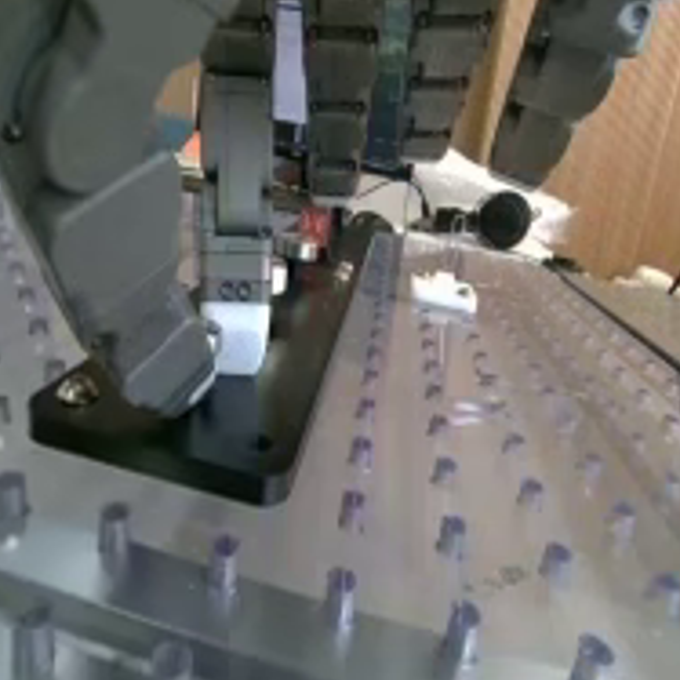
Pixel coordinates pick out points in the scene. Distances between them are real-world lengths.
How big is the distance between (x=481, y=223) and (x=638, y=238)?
6.571ft

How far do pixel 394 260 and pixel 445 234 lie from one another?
2.551ft

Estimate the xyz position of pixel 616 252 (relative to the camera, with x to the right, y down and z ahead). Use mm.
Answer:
(1448, -346, 2651)

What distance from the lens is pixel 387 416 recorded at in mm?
167

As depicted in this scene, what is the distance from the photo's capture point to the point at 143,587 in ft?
0.299

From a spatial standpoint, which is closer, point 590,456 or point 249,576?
point 249,576

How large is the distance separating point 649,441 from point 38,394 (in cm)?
20.1

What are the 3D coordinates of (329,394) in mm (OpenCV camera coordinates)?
(-4, 14, 173)

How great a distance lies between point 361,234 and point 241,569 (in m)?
0.351

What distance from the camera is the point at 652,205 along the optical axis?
2648 millimetres

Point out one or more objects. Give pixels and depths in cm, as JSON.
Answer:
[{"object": "smaller nut", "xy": [78, 390], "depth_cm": 12.8}, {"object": "bar", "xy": [183, 449], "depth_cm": 11.6}]

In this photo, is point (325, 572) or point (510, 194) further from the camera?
point (510, 194)

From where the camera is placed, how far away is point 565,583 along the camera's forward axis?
0.113 meters

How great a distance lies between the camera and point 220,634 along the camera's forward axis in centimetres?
8.6

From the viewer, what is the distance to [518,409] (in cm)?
19.0

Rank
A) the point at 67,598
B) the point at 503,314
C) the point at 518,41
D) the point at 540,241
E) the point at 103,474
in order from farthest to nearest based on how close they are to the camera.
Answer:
1. the point at 518,41
2. the point at 540,241
3. the point at 503,314
4. the point at 103,474
5. the point at 67,598

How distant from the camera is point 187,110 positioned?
9.657 ft

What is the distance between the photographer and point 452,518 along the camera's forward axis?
0.122 m
